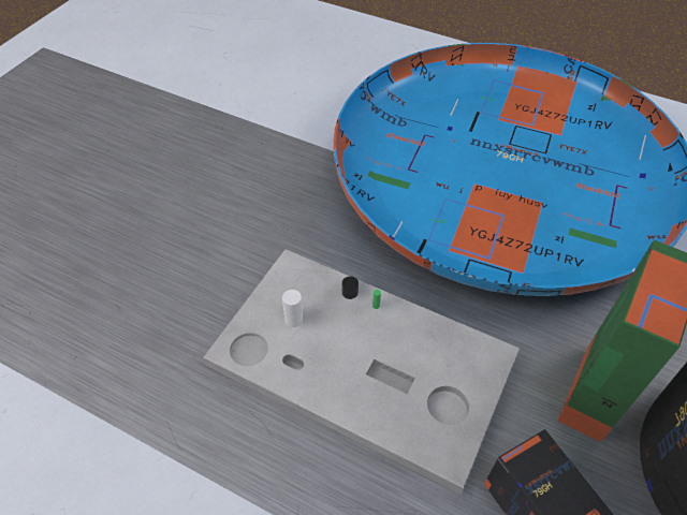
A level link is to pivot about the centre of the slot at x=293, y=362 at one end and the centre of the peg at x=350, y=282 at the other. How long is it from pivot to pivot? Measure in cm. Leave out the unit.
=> 6.1
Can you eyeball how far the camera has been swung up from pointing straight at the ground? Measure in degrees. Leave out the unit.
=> 39
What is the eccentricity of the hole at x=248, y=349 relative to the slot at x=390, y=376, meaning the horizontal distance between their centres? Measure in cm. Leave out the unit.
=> 8.5
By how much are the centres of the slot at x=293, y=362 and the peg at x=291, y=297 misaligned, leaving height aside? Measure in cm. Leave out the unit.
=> 2.9
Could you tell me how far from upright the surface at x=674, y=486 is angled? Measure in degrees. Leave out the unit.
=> 1
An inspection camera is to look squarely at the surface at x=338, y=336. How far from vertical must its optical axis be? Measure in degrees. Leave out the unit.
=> 0
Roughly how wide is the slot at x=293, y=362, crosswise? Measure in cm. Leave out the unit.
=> 0.7
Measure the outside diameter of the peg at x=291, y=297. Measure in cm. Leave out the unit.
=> 1.1
